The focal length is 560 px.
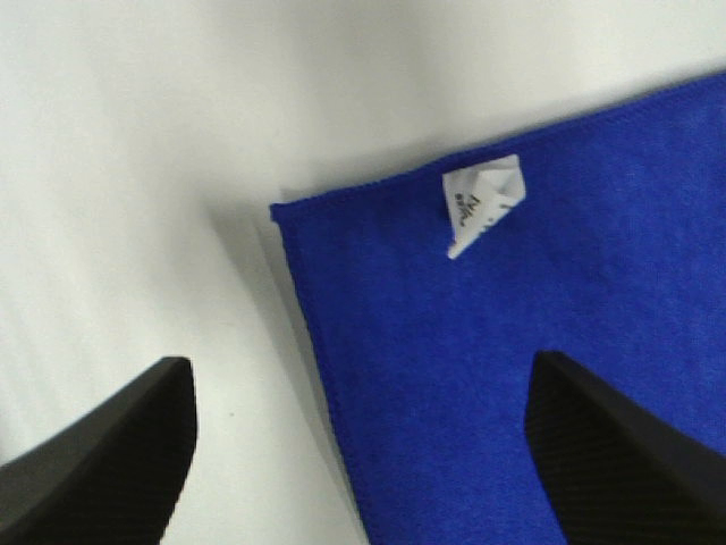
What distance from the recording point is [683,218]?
0.646ft

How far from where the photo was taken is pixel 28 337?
184mm

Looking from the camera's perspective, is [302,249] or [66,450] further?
[302,249]

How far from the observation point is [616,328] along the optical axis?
0.201m

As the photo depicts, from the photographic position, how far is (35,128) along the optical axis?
174 millimetres

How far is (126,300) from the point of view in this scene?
18.5 centimetres

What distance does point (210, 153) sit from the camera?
180 mm

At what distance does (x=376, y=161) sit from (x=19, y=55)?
113 mm

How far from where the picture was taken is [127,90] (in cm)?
17.5

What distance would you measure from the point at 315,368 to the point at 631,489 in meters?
0.126

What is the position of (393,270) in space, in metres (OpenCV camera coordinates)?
(0.011, 0.008, 0.190)

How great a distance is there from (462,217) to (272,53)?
0.079 m

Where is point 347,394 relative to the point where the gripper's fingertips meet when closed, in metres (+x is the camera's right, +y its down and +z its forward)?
(-0.005, 0.019, 0.075)

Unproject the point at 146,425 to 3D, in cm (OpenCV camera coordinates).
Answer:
(-3.6, 3.0, 9.5)

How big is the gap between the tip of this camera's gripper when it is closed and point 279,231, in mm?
80

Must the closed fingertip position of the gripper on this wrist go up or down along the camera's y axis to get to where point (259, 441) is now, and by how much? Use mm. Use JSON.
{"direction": "down", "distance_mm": 36}

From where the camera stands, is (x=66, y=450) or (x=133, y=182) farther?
(x=133, y=182)

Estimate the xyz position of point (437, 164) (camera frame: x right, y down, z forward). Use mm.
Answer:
(25, -27, 181)

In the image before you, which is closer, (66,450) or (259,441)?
(66,450)

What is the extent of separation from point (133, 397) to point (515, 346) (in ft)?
0.457

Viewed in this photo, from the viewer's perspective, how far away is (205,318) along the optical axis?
0.188m

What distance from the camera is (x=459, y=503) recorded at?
207 mm

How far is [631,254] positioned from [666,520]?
140mm

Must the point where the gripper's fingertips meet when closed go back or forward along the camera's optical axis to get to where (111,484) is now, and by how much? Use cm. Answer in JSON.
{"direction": "back", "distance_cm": 3.8}

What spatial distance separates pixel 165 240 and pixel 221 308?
0.095 feet
